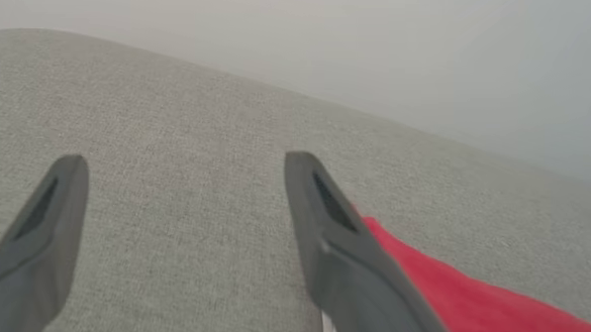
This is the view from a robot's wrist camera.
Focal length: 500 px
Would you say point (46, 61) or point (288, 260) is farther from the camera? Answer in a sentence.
Of the two, point (46, 61) and point (288, 260), the farther is point (46, 61).

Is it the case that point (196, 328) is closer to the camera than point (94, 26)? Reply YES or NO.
YES

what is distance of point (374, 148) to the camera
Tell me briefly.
The camera's distance to point (374, 148) comes out to 41.8 cm.

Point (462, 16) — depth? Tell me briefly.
Point (462, 16) sits 63.9 cm from the camera.

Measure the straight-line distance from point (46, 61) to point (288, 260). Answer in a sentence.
Point (288, 260) lies at a distance from point (46, 61) of about 26.9 cm.

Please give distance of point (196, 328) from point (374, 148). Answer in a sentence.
Taking depth into account, point (196, 328) and point (374, 148) are 22.4 cm apart.

